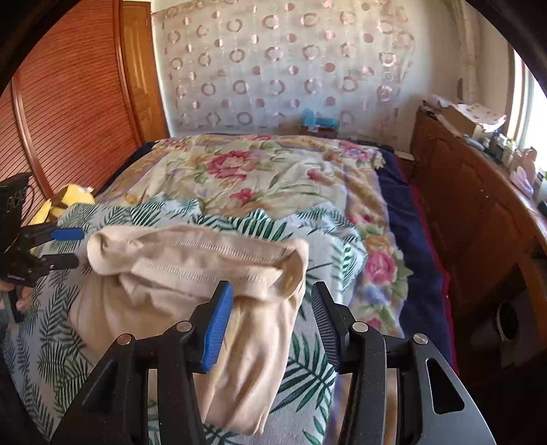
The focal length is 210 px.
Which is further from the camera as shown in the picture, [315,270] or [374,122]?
[374,122]

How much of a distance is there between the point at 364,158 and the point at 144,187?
110.9 cm

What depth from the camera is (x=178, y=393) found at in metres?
0.044

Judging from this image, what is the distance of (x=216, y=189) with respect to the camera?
845mm

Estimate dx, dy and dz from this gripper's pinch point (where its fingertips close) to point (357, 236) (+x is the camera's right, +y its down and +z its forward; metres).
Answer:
(0.254, -0.027, 0.471)

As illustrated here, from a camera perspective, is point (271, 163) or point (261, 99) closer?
point (271, 163)

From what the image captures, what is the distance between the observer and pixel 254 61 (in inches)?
52.16

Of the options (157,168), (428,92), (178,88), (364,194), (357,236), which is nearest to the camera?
(357,236)

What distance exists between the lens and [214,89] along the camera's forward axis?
1548mm

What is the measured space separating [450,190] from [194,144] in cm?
164.3

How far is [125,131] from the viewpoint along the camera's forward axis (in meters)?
0.913

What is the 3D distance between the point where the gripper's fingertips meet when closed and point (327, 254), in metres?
0.159

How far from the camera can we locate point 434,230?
3.790 ft

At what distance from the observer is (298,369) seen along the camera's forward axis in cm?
17.5

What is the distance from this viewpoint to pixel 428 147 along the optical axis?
1.208 m

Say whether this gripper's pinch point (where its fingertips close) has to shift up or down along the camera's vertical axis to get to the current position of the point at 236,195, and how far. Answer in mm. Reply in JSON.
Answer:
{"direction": "up", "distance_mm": 181}

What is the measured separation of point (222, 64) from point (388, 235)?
1.827m

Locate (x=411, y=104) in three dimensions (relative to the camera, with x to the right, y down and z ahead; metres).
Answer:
(1.190, -1.096, 1.270)

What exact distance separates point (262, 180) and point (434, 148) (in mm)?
1326

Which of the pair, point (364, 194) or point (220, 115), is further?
point (220, 115)

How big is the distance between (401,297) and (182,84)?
7.381 ft

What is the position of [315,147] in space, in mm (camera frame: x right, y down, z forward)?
(232, -463, 1063)

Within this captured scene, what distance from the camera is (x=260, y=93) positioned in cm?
154.2

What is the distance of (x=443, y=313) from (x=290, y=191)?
0.682 m

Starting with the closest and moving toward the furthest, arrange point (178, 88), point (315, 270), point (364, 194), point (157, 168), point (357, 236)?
1. point (315, 270)
2. point (357, 236)
3. point (364, 194)
4. point (157, 168)
5. point (178, 88)

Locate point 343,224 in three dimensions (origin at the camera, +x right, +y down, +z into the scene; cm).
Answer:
(23.2, -2.9, 66.5)

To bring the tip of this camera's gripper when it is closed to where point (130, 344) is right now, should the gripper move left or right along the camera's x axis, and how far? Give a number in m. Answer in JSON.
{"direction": "left", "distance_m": 0.058}
